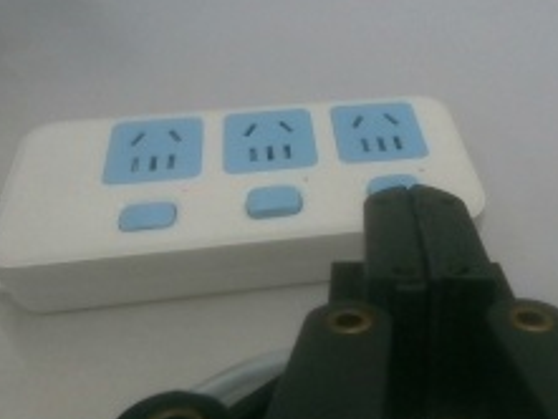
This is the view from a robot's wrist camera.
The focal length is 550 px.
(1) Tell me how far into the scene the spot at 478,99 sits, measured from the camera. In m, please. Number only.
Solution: 0.265
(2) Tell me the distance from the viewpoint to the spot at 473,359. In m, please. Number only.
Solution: 0.078
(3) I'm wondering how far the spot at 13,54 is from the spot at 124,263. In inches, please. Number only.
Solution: 7.1
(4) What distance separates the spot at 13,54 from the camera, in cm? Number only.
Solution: 30.6
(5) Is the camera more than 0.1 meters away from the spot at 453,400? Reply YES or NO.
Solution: NO
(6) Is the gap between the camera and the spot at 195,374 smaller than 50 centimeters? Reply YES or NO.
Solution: YES
